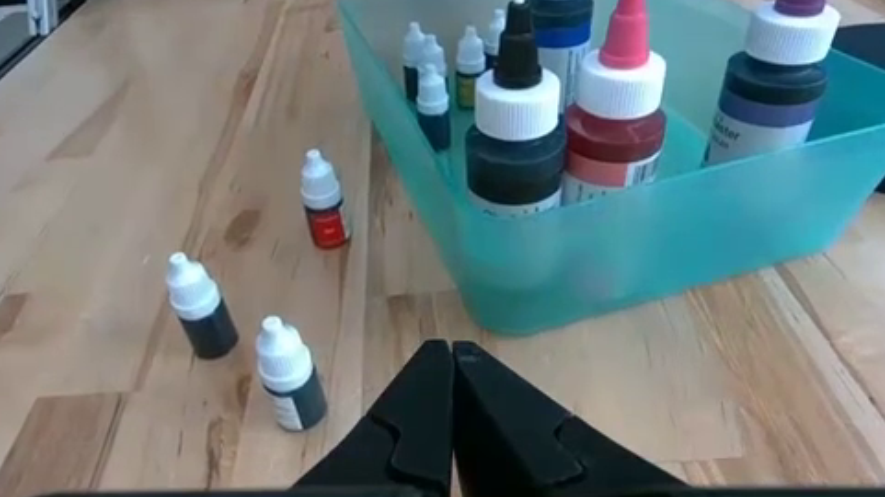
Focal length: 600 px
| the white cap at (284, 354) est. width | 0.7 inches |
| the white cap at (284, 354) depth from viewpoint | 7.7 inches |
